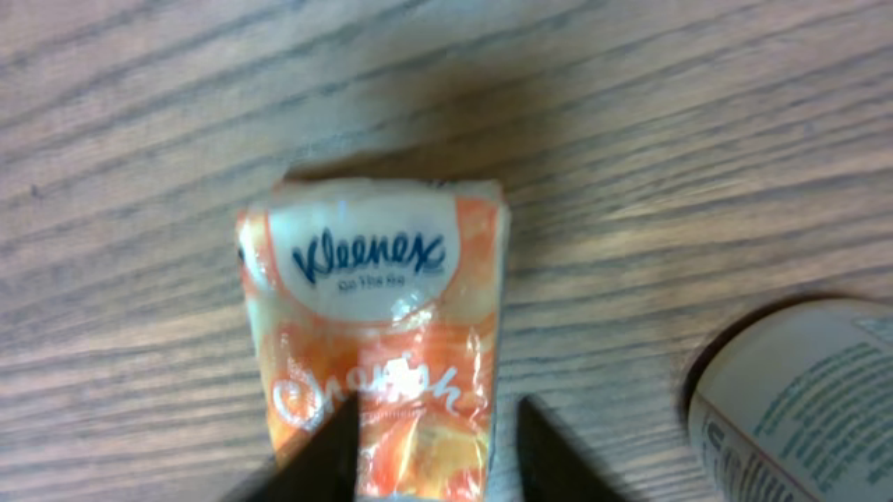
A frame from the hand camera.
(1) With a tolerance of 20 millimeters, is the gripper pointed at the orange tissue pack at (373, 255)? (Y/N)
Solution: N
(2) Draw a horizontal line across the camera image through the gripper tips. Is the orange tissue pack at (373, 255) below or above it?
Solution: above
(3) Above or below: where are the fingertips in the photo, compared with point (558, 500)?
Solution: above
